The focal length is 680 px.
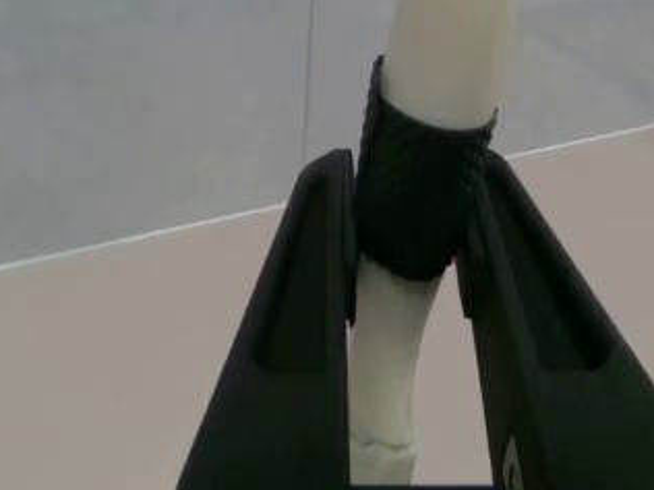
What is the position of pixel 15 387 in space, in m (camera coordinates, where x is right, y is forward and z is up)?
(-0.244, 0.545, -0.112)

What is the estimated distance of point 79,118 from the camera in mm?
607

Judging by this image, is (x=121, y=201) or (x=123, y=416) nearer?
(x=123, y=416)

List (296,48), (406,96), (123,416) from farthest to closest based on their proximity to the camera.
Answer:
(296,48), (123,416), (406,96)

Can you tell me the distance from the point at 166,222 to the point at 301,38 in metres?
0.24

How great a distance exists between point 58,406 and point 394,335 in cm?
48.1

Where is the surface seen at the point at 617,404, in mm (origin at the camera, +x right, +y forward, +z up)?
(32, 74, -18)

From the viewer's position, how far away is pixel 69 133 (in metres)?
0.61

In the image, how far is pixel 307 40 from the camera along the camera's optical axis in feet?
2.19

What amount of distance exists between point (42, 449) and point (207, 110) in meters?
0.34

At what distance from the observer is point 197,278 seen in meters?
0.66

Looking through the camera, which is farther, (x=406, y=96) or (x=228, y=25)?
(x=228, y=25)

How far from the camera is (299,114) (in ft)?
2.36

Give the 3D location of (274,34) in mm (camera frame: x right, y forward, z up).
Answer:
(-51, 649, 205)

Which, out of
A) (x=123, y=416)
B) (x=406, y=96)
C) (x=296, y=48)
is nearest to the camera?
(x=406, y=96)

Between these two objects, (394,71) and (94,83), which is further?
(94,83)

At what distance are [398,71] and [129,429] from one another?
482 mm

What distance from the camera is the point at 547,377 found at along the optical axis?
0.253 ft

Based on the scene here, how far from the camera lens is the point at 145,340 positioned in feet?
1.95

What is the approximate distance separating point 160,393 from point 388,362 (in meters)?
0.46

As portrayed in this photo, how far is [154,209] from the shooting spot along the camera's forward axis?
701 mm

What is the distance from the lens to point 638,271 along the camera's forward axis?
28.63 inches

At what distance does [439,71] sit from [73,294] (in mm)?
593
